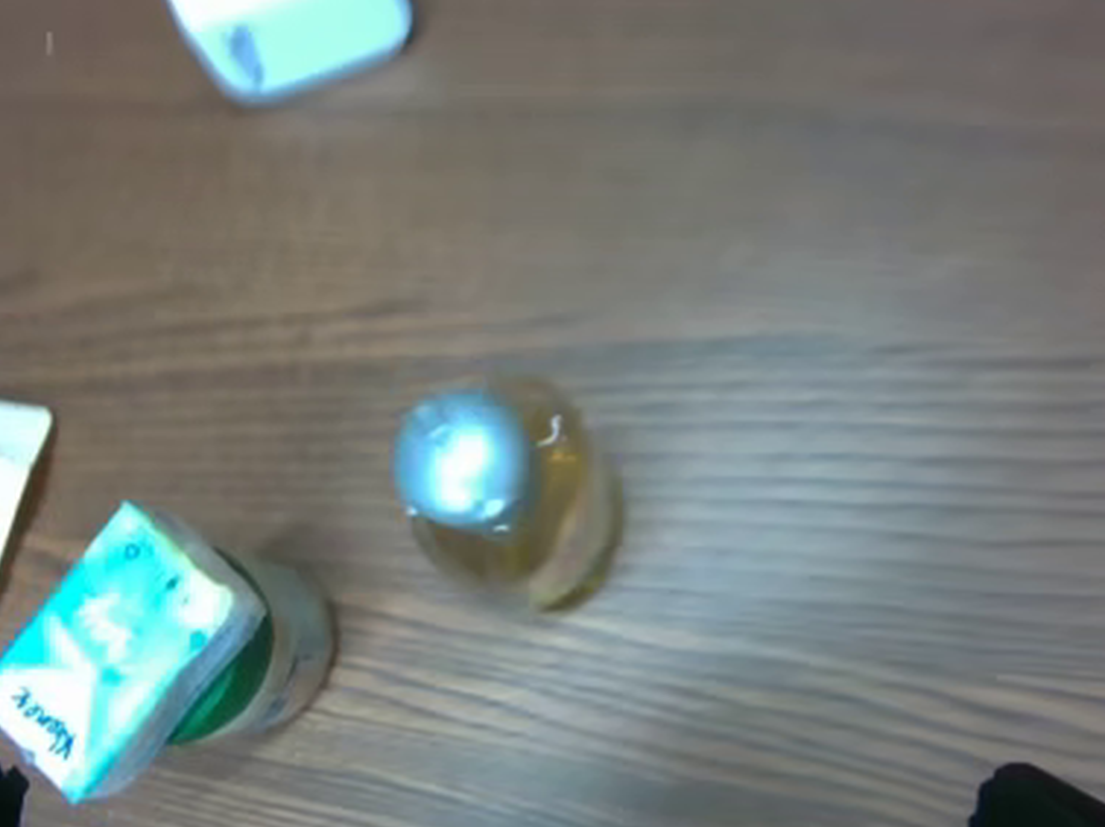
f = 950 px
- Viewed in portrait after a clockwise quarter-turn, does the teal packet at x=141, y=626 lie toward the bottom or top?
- Top
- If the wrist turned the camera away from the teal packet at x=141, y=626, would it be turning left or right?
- Right
